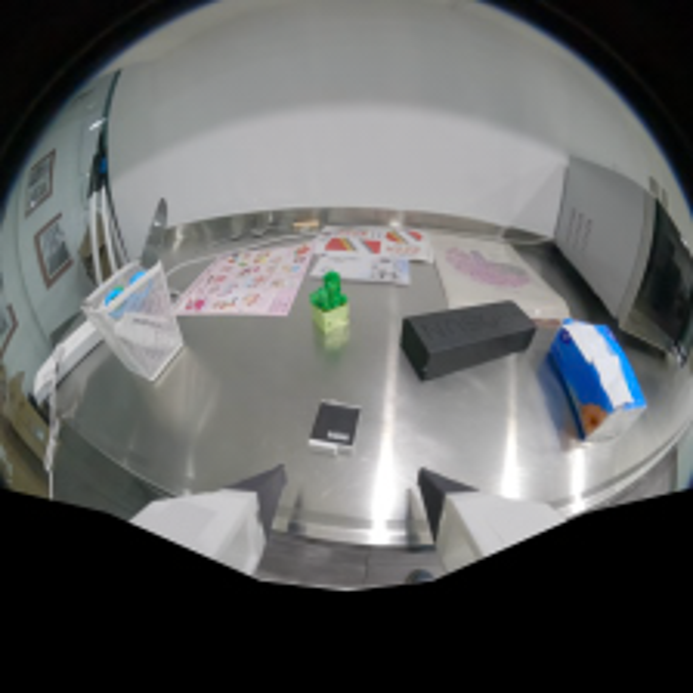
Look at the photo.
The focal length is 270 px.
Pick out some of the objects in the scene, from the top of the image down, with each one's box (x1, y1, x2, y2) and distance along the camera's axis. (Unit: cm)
white printed paper: [316, 226, 433, 263]; 47.7 cm
white printed paper: [430, 235, 569, 322]; 40.4 cm
pink sticker sheet: [173, 241, 312, 316]; 40.0 cm
white printed paper: [309, 257, 411, 285]; 40.4 cm
white mesh basket: [84, 263, 183, 381]; 22.2 cm
green cactus figurine: [309, 272, 350, 331]; 28.9 cm
black rectangular box: [402, 300, 535, 381]; 23.8 cm
black rectangular box: [309, 402, 359, 455]; 21.0 cm

